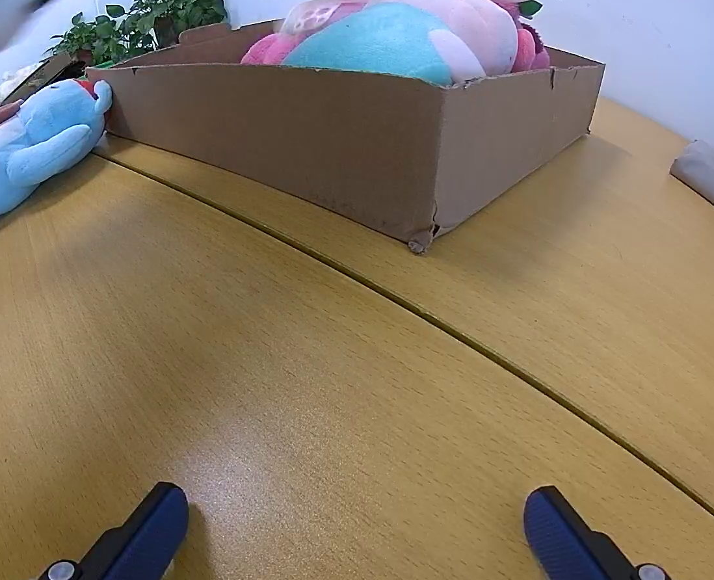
Compute the depth of the surface at <52, 478> in camera coordinates. In m, please. Leave out the unit. 0.109
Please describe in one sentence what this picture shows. A gripper's two dark fingertips are seen above a wooden table, on which stand a cardboard box containing colourful plush items and a light blue plush toy, with green plants in the background.
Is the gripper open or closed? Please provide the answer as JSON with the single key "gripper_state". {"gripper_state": "open"}
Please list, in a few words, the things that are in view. Cardboard box, plush toys, wooden table, green plants, gripper fingers, grey object
What's the distance to the cardboard box at pixel <352, 141> from the camera position in m? Leave out the unit. 0.187
